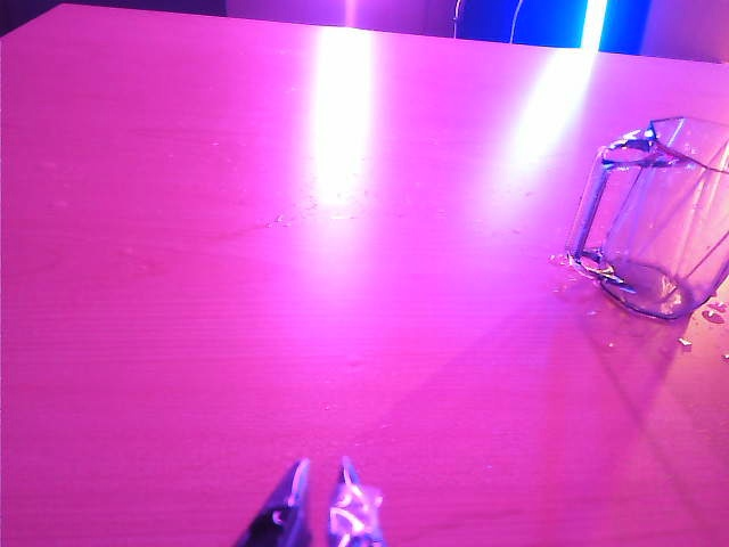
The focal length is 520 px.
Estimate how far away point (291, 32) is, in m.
0.777
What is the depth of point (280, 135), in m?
0.491
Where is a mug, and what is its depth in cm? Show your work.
Position in the image: (658, 222)
Edge pixels: (647, 124), (647, 315)
Size in the image = 315 - 124 = 191 px
Physical size ~ 11.6 cm
Distance = focal length * physical size / size in the image = 520 * 11.6 / 191 = 31.6 cm
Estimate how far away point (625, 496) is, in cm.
23.0
